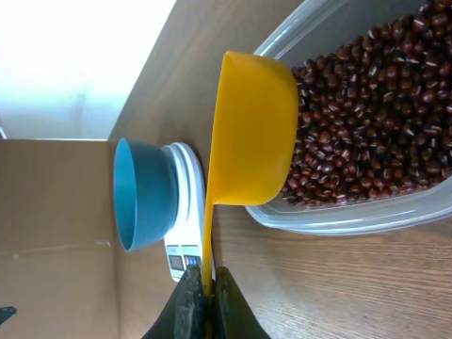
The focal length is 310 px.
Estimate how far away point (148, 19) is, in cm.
59.0
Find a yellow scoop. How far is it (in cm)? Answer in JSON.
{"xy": [255, 122], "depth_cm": 11.1}
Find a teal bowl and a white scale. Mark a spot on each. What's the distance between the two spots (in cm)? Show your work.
Teal bowl: at (146, 194), depth ≈ 39.3 cm
White scale: at (184, 235), depth ≈ 46.0 cm
Offset in the image plane ≈ 8.0 cm
Depth offset = 46.0 - 39.3 = 6.7 cm
Total distance = √(offset in the image plane² + depth offset²) = √(8.0² + 6.7²) = 10.4 cm
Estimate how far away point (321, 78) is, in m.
0.188
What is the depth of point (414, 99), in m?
0.157
